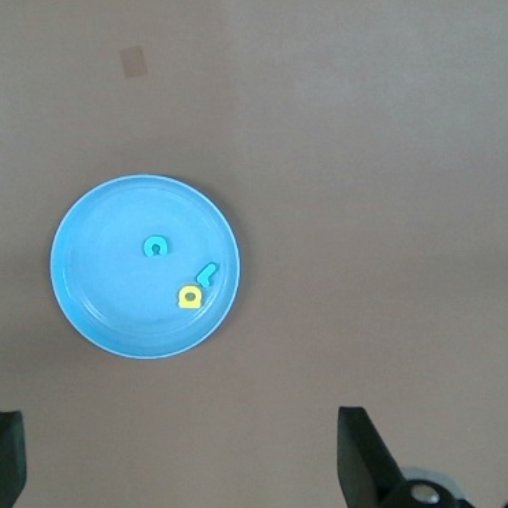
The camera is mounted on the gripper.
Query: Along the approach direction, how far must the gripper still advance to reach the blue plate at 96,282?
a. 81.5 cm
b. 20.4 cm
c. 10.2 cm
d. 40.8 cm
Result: d. 40.8 cm
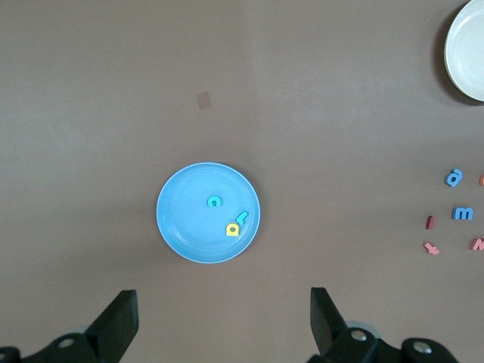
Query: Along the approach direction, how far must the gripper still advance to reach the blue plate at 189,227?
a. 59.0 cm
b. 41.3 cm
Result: b. 41.3 cm
